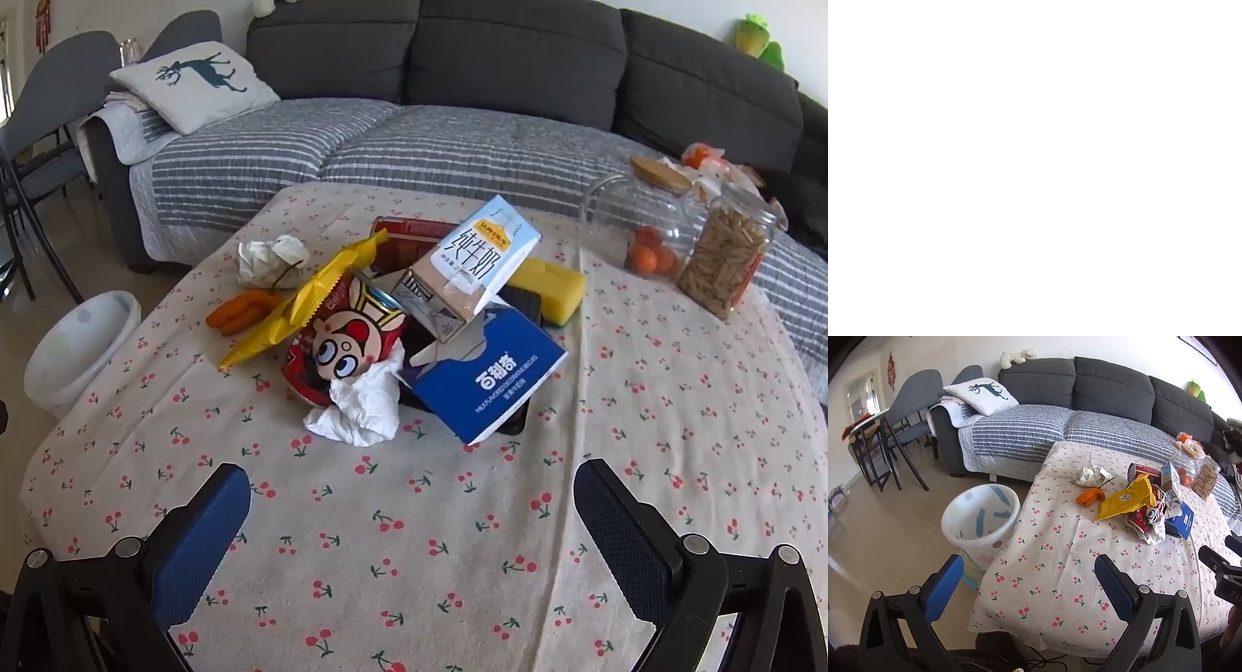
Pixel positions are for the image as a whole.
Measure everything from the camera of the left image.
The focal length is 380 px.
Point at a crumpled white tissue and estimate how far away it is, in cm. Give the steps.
Pixel: (362, 409)
Opposite edges: (348, 377), (385, 440)
Size in pixels = sqrt((385 - 348)**2 + (440 - 377)**2) = 73 px
Actual size ~ 4.4 cm
Depth = focal length * actual size / size in pixels = 380 * 4.4 / 73 = 22.9 cm
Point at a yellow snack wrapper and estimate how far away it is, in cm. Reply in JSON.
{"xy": [305, 305], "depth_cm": 21.1}
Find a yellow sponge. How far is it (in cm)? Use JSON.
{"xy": [548, 288], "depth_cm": 31.2}
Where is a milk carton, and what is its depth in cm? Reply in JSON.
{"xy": [482, 259], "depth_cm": 23.0}
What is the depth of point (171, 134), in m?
0.650
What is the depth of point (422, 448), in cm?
23.5
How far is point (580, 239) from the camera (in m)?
0.437
